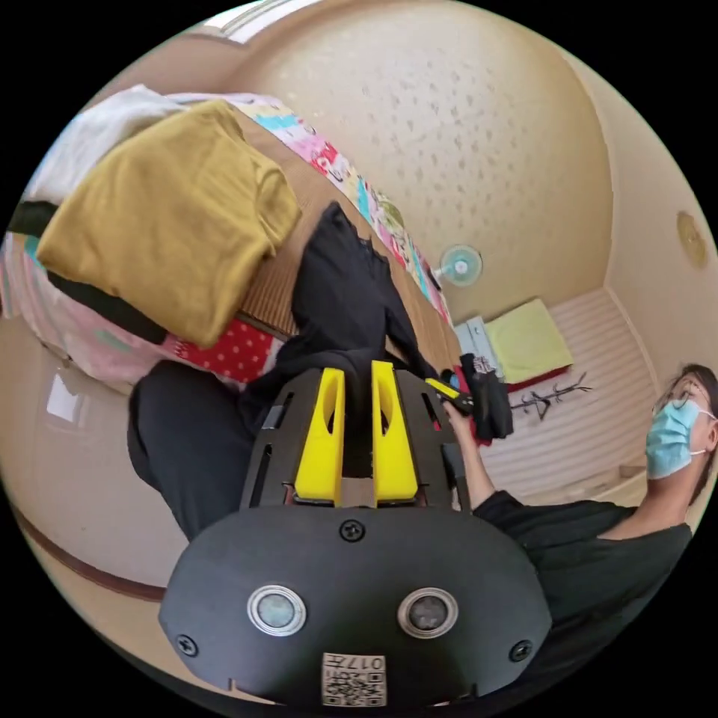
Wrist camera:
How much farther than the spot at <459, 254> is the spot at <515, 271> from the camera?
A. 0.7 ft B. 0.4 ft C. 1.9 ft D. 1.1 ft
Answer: D
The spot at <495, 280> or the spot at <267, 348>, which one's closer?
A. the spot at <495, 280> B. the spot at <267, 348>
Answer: B
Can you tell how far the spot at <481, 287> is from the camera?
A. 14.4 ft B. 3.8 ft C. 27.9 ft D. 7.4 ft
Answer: D
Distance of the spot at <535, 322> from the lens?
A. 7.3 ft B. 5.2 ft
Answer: A
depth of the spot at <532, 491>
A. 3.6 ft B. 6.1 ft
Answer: B
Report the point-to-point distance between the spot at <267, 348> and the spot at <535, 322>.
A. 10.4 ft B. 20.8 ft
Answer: A
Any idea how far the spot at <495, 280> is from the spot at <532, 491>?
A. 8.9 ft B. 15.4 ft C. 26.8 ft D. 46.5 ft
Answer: A
